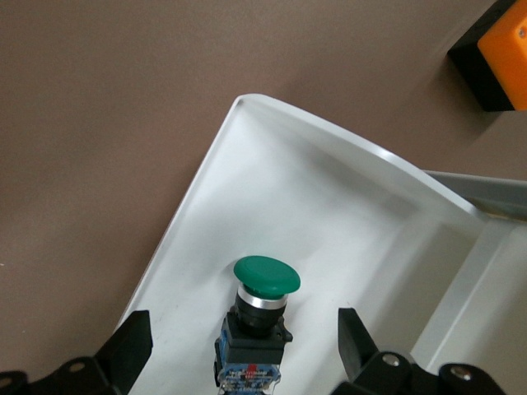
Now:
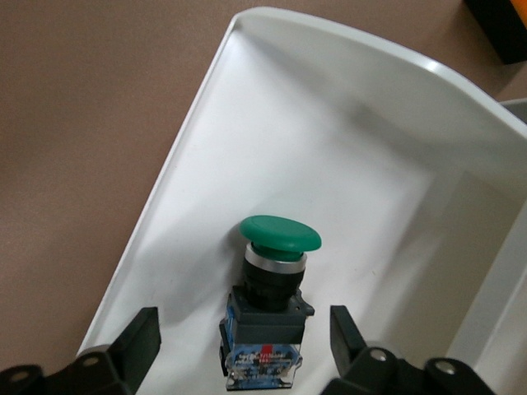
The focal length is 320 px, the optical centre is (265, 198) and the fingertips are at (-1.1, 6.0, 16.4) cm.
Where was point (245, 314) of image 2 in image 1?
[235, 339]
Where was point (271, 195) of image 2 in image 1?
[264, 238]
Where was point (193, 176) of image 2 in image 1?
[199, 223]
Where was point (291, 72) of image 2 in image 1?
[284, 140]
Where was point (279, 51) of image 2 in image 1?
[275, 125]
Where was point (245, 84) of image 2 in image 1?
[245, 148]
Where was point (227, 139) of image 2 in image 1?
[229, 194]
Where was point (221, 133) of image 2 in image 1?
[224, 189]
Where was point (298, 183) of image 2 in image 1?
[287, 229]
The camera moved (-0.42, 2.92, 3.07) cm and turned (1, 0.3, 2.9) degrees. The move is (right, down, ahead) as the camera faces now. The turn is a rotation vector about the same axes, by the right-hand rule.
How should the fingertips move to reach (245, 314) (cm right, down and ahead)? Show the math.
Match in image 1: (235, 339)
Lens distortion: small
Without the rotation = (235, 339) rotated by (-1, -0.3, -2.9) degrees = (240, 347)
Shift in y = 347 − 314 = 33 px
Pixels from centre = 347 − 198 = 149 px
Depth = (focal length × move down − pixels from centre × move ahead) / shift = (320 × 2.92 − 149 × 3.07) / 33 = (934.4 − 457.43) / 33 = 476.97 / 33 = 14.5 cm
Right of the camera = (x − centre x) × depth / focal length = (245 − 265) × 14.5 / 320 = -0.9 cm
Down from the camera = (y − centre y) × depth / focal length = (314 − 198) × 14.5 / 320 = 5.3 cm
From the fingertips = (right, down, depth) − fingertips = (-0.9, 5.3, 14.5) − (-1.1, 6.0, 16.4) = (0.2, -0.7, -1.9) cm
Is that point where the fingertips would close? yes
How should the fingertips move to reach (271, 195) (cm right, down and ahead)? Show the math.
Match in image 1: (264, 238)
Lens distortion: small
Without the rotation = (264, 238) rotated by (-1, -0.3, -2.9) degrees = (264, 244)
Shift in y = 244 − 195 = 49 px
Pixels from centre = 244 − 198 = 46 px
Depth = (focal length × move down − pixels from centre × move ahead) / shift = (320 × 2.92 − 46 × 3.07) / 49 = (934.4 − 141.22) / 49 = 793.18 / 49 = 16.2 cm
Right of the camera = (x − centre x) × depth / focal length = (271 − 265) × 16.2 / 320 = 0.3 cm
Down from the camera = (y − centre y) × depth / focal length = (195 − 198) × 16.2 / 320 = -0.2 cm
From the fingertips = (right, down, depth) − fingertips = (0.3, -0.2, 16.2) − (-1.1, 6.0, 16.4) = (1.4, -6.2, -0.2) cm
Is that point where the fingertips would close? no
